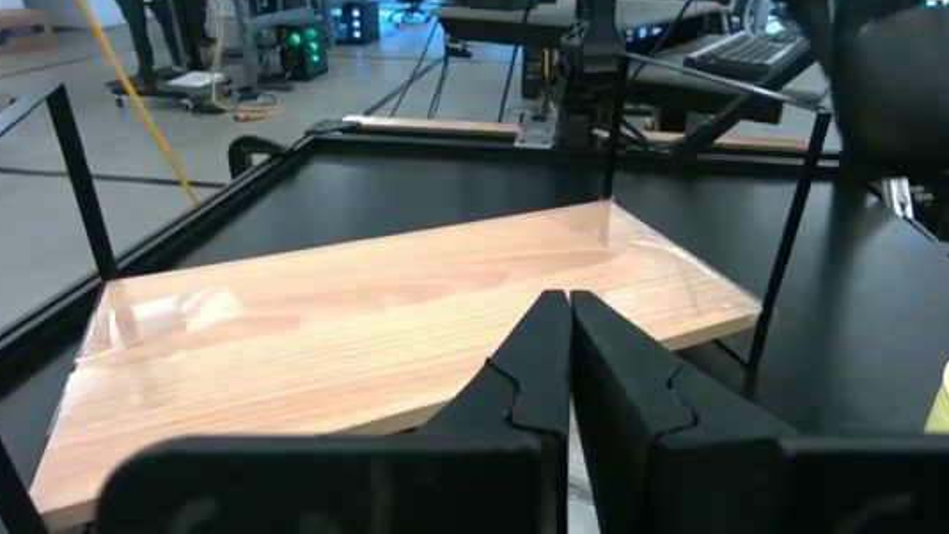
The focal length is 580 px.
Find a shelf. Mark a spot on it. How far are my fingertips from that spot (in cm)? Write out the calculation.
Where the fingertips would meet: pixel (570, 321), depth ≈ 11.0 cm
Shelf: pixel (389, 321), depth ≈ 35.9 cm
Forward = object depth - fingertip depth = 35.9 - 11.0 = 24.9 cm
Right of the fingertips ≈ -9.0 cm
Down from the fingertips ≈ 4.4 cm
Total distance = sqrt(forward^2 + right^2 + down^2) = sqrt(24.9^2 + (-9.0)^2 + 4.4^2) = 26.8 cm
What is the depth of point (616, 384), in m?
0.07
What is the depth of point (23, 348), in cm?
39.1
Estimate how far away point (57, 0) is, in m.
5.05
